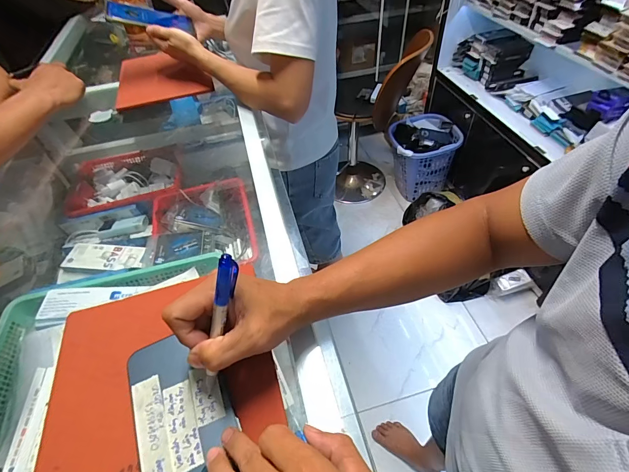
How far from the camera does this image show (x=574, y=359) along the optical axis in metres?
0.246

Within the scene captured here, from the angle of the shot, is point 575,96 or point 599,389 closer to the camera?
point 599,389

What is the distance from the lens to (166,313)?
26.6 cm

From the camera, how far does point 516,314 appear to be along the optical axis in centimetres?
135.1

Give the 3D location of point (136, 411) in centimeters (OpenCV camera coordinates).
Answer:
(-15.1, 14.9, 29.1)

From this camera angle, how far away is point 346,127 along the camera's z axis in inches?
79.48

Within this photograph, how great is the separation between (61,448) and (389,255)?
1.089 ft

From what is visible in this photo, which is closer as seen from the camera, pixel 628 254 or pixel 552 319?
pixel 628 254

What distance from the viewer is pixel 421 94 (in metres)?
1.902

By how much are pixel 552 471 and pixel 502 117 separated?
4.507 feet

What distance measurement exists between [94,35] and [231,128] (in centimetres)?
70.3

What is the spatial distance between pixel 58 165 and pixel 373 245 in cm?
81.5

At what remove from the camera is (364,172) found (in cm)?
196.6

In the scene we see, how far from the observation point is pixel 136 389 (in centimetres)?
30.3

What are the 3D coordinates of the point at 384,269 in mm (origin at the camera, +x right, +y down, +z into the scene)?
(70, 33, 340)

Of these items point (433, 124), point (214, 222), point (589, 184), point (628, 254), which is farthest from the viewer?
point (433, 124)

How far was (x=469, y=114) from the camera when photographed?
1.512 metres

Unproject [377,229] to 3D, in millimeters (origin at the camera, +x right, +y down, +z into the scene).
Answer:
(333, -33, 1813)

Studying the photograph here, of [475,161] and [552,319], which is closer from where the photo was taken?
[552,319]

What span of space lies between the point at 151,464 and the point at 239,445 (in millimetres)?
76

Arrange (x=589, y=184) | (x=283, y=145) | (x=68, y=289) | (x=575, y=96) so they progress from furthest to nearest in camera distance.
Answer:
(x=575, y=96)
(x=283, y=145)
(x=68, y=289)
(x=589, y=184)

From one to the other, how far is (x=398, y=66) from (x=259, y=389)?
1.311 m

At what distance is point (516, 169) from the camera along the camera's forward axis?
69.04 inches
